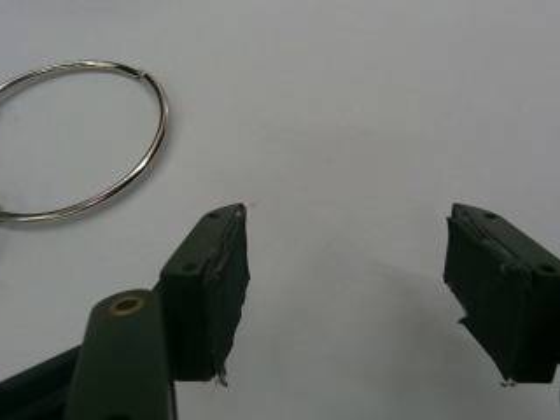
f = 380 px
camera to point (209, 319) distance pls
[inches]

2.7

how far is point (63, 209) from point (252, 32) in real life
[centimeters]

12.1

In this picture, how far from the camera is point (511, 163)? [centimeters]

14.1

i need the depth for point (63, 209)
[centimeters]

14.3

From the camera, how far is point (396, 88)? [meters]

0.166

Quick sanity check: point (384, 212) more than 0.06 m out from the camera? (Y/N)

Y

